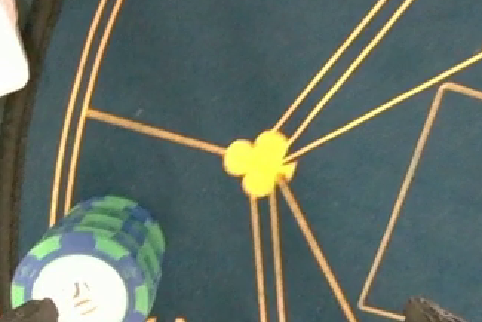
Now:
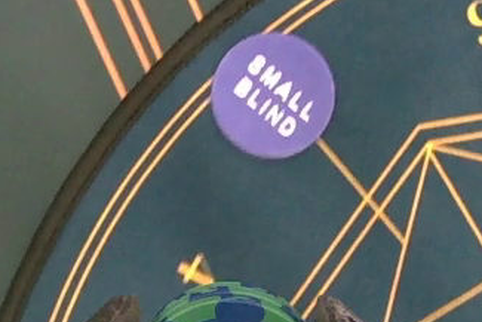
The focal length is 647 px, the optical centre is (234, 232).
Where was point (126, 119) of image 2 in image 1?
out of view
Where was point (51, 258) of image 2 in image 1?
out of view
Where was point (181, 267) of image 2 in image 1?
out of view
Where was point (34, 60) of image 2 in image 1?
out of view
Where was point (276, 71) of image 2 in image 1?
out of view
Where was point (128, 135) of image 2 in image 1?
out of view
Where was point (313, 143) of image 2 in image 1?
out of view
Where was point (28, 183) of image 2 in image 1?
out of view
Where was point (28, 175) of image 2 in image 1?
out of view
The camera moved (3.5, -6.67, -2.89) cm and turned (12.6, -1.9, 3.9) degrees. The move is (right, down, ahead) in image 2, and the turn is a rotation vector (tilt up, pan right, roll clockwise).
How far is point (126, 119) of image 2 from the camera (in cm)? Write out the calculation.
Same point in image 1: out of view, so can't triangulate
Depth ~ 25.0 cm
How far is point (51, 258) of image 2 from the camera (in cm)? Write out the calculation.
Same point in image 1: out of view, so can't triangulate
Depth ~ 25.2 cm
